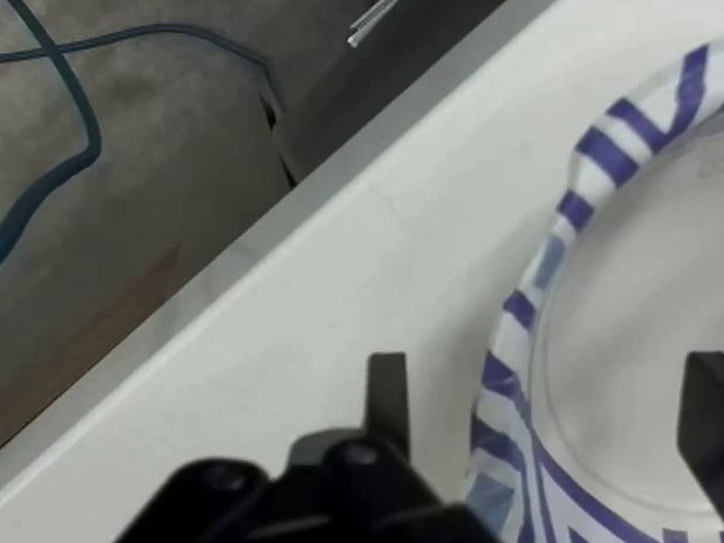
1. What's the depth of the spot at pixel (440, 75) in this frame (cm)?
19
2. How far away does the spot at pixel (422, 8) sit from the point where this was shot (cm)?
30
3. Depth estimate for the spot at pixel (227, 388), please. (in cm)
19
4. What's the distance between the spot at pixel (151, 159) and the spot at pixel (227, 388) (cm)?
87
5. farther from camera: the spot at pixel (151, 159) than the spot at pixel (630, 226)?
Yes.
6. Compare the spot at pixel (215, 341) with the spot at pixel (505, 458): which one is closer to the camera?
spot at pixel (505, 458)
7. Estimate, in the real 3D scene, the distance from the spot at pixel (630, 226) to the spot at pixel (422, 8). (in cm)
14
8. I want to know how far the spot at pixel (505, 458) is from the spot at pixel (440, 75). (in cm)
9
